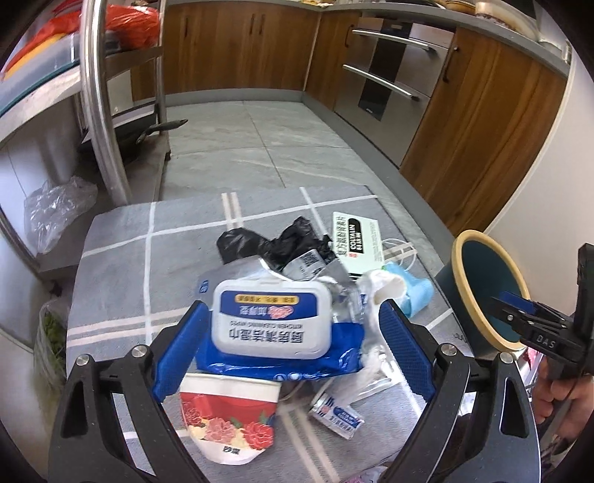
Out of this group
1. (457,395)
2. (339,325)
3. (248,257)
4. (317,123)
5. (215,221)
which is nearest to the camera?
(457,395)

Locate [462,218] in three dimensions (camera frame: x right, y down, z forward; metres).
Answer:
(0.518, -0.078, 0.558)

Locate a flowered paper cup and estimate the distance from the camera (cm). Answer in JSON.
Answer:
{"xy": [230, 420], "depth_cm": 13.1}

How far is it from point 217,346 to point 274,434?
101 millimetres

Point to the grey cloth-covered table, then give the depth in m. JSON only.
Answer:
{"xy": [119, 260], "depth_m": 0.232}

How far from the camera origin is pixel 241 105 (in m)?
1.260

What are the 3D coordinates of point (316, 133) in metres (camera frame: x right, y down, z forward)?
(0.124, -0.591, 1.113)

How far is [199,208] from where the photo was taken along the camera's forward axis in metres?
0.312

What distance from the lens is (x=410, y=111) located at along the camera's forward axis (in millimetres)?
648

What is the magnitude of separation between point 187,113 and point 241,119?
0.365 metres

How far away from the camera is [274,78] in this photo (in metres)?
1.265

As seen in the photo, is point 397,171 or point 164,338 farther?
point 397,171

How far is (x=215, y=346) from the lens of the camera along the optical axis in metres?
0.169

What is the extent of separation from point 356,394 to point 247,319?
111 mm

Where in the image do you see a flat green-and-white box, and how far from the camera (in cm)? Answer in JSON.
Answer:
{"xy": [358, 238], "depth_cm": 30.2}

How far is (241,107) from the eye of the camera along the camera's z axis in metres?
1.237

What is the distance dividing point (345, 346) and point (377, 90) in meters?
1.011

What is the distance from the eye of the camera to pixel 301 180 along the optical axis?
2.624ft

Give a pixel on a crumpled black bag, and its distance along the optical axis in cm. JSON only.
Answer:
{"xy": [275, 242], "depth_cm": 23.2}

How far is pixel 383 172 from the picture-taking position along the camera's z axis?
2.886 ft

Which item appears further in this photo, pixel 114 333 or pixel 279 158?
pixel 279 158
